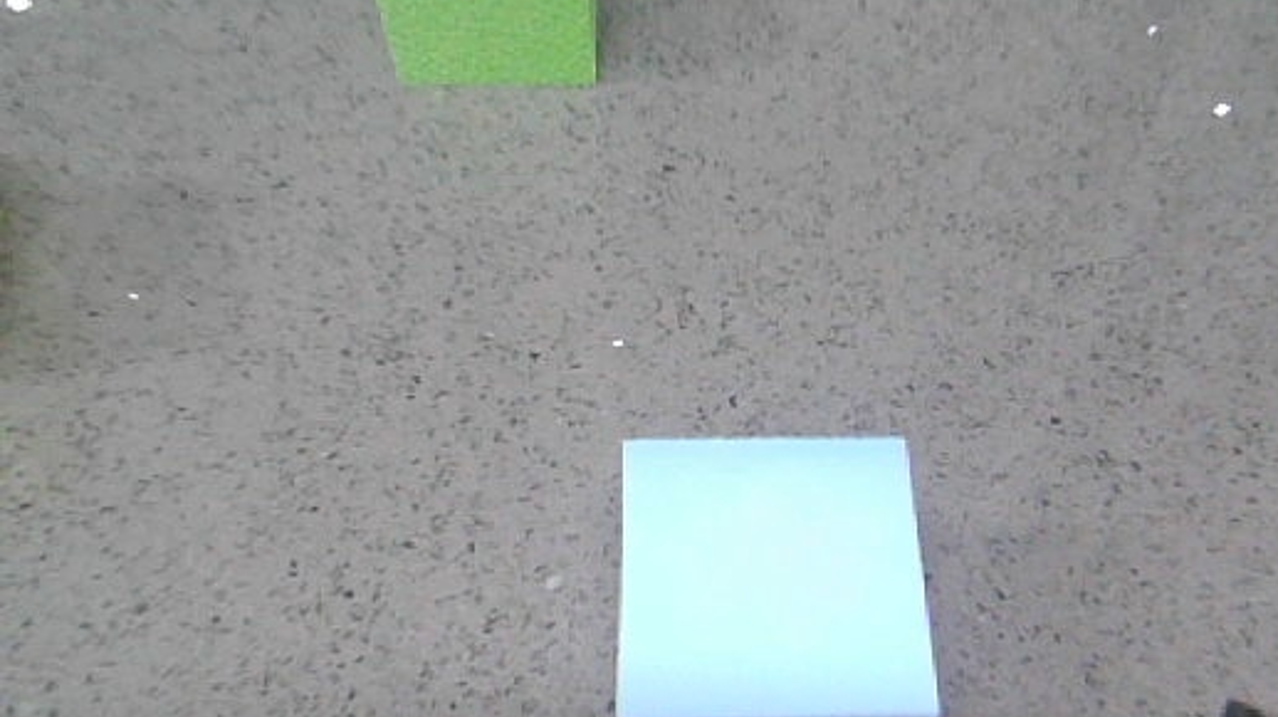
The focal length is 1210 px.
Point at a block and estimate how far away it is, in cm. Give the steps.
Location: (777, 649)
Opposite edges: (622, 624), (928, 618)
Size in pixels = √((928 - 622)² + (624 - 618)²) = 306 px
Actual size ≈ 5.9 cm
Depth = focal length × actual size / size in pixels = 1210 × 5.9 / 306 = 23.3 cm
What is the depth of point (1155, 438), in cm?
32.9
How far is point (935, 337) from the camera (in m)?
0.343
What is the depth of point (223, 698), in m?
0.282
